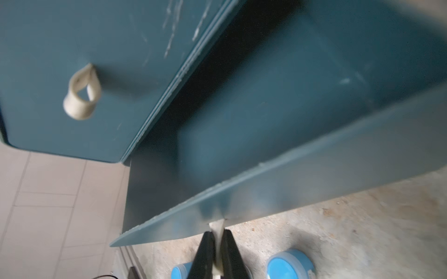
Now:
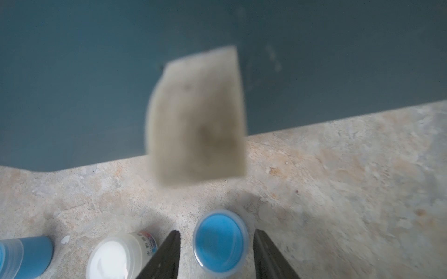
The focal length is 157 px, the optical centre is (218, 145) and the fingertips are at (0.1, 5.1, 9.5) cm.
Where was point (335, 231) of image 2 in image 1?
[409, 273]
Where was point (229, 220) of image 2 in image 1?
[286, 263]
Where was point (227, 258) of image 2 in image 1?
out of view
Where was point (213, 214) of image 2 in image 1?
[275, 256]
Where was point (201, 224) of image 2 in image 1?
[268, 265]
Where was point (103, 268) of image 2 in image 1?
out of view
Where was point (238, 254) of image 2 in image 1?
out of view
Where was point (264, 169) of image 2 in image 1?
[317, 210]
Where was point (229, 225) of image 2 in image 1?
[286, 267]
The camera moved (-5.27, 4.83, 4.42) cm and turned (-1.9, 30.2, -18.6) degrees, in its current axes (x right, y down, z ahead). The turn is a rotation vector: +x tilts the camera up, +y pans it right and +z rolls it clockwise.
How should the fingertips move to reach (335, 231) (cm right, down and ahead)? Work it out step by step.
Match in image 1: (409, 273)
Lens distortion: small
With the camera's turn undone = (409, 273) rotated by (1.9, -30.2, 18.6) degrees = (245, 257)
Shift in x = 245 − 335 = -90 px
Pixels from centre = 245 − 218 = 27 px
Depth = (focal length × move right − pixels from centre × move ahead) ÷ shift = (157 × (-5.27) − 27 × 4.42) ÷ (-90) = (-827.39 − 119.34) ÷ (-90) = -946.73 ÷ (-90) = 10.5 cm
Right of the camera ≈ 7.9 cm
Down from the camera ≈ 5.4 cm
From the fingertips = (right, down, depth) − fingertips = (7.9, 5.4, 10.5) − (0.1, 5.1, 9.5) = (7.8, 0.3, 1.0) cm
Between the fingers? no
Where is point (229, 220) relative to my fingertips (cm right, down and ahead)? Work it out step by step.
Match in image 1: (286, 263)
Lens distortion: small
With the camera's turn undone = (286, 263) rotated by (1.9, -30.2, 18.6) degrees = (162, 255)
Shift in x = 162 − 229 = -67 px
Pixels from centre = 162 − 218 = -56 px
Depth = (focal length × move right − pixels from centre × move ahead) ÷ shift = (157 × (-5.27) − (-56) × 4.42) ÷ (-67) = (-827.39 − (-247.52)) ÷ (-67) = -579.87 ÷ (-67) = 8.7 cm
Right of the camera ≈ 0.6 cm
Down from the camera ≈ 3.9 cm
From the fingertips = (right, down, depth) − fingertips = (0.6, 3.9, 8.7) − (0.1, 5.1, 9.5) = (0.5, -1.2, -0.8) cm
Between the fingers? maybe
